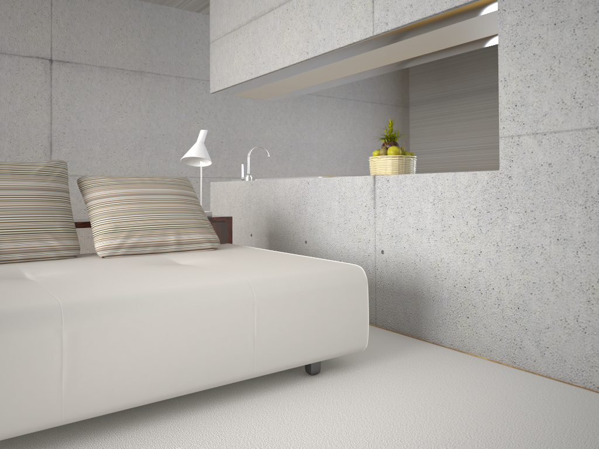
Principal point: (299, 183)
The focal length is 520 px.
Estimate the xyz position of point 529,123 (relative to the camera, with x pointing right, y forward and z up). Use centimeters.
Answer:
(116, 260, 30)

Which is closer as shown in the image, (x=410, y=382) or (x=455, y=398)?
(x=455, y=398)

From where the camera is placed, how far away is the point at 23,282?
2257mm

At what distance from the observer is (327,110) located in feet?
25.1

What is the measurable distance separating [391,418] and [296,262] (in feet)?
3.22

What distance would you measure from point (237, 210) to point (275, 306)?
9.18ft

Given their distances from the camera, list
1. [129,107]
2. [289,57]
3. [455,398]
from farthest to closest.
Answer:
[129,107], [289,57], [455,398]

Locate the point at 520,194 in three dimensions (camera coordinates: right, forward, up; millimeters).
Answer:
(1127, 2631, -60)

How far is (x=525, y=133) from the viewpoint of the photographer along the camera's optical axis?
8.58 feet

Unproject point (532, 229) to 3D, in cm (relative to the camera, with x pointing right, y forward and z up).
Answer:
(116, 258, -23)

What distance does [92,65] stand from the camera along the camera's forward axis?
5703 millimetres

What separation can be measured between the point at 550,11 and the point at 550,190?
2.86 ft

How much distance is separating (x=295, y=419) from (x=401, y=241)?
1518 mm

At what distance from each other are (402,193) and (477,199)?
1.81 ft

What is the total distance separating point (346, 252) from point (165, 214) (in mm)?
1296

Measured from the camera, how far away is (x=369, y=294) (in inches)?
139

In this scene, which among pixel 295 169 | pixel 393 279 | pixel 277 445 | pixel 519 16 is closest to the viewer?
pixel 277 445

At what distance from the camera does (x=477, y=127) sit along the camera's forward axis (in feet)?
24.9

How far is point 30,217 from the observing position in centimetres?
293

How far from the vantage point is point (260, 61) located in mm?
4713

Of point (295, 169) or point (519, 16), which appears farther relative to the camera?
point (295, 169)

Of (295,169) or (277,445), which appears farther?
(295,169)

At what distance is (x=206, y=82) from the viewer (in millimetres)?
6504
